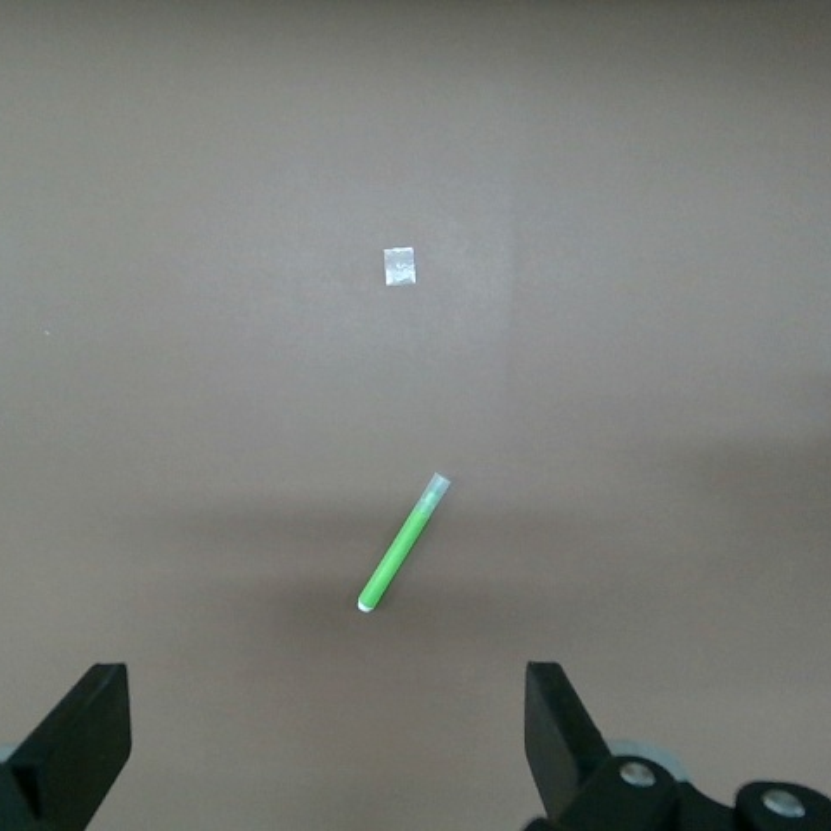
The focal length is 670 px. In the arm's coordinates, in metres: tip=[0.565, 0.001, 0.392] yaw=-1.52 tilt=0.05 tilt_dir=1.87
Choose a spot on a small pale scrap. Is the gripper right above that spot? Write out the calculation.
Small pale scrap: pixel (397, 258)
Where the gripper would land: (383, 449)
Error right in the image ≈ 0.013 m
Error up in the image ≈ 0.157 m
Image right, in the arm's axes = (cos(yaw), sin(yaw)) = (cos(-1.52), sin(-1.52)) = (0.051, -0.999)
Image up, in the arm's axes = (-sin(yaw), cos(yaw)) = (0.999, 0.051)
Move = error right · image right + error up · image up = 0.013 · (0.051, -0.999) + 0.157 · (0.999, 0.051) = (0.158, -0.005) m
Target = tip + move = (0.565, 0.001) + (0.158, -0.005) = (0.723, -0.004) m
Length of the move = √(0.158² + (-0.005)²) = 0.158 m
Lined up (within 0.02 m)? 0.158 ≥ 0.02, so no
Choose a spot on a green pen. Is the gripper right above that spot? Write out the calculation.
Green pen: pixel (418, 520)
Where the gripper would land: (383, 449)
Error right in the image ≈ 0.028 m
Error up in the image ≈ -0.058 m
Image right, in the arm's axes = (cos(yaw), sin(yaw)) = (cos(-1.52), sin(-1.52)) = (0.051, -0.999)
Image up, in the arm's axes = (-sin(yaw), cos(yaw)) = (0.999, 0.051)
Move = error right · image right + error up · image up = 0.028 · (0.051, -0.999) + (-0.058) · (0.999, 0.051) = (-0.057, -0.031) m
Target = tip + move = (0.565, 0.001) + (-0.057, -0.031) = (0.508, -0.030) m
Length of the move = √((-0.057)² + (-0.031)²) = 0.065 m
Lined up (within 0.02 m)? 0.065 ≥ 0.02, so no
